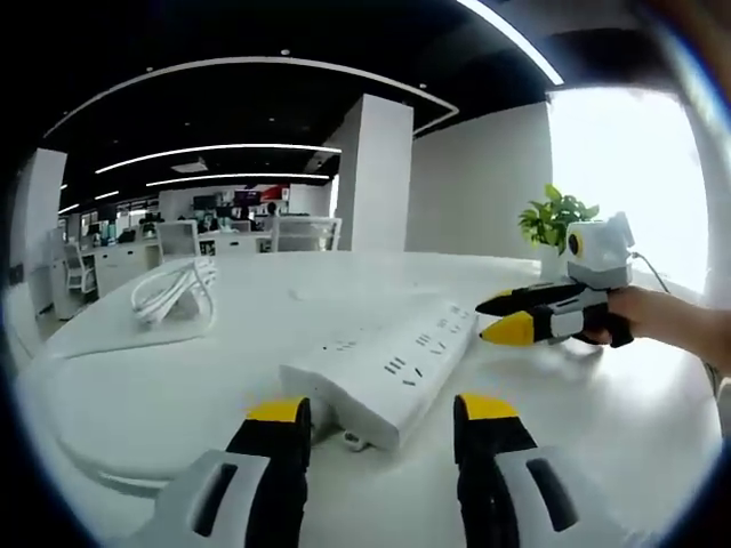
Input: Of the two, point (216, 180) and the white power strip seen at (384, 368), which one is farther back?
Output: point (216, 180)
Input: Find the distance between point (383, 202) and the camera. Round it.
Output: 2.8 meters
Input: What is the distance between the camera and point (189, 194)? Round it.
Output: 4.0 meters
Input: Taking depth into account, what's the distance between point (275, 238) and the white power strip seen at (384, 368)? Round it.
Output: 1.4 meters
Input: Please report the distance between the lens and point (275, 238). Round it.
Output: 1.4 meters
Input: Give me the range from the camera to point (288, 200). Round it.
Output: 5.0 meters
Input: In this image, which is closer: point (239, 316) or point (416, 357)?
Output: point (416, 357)
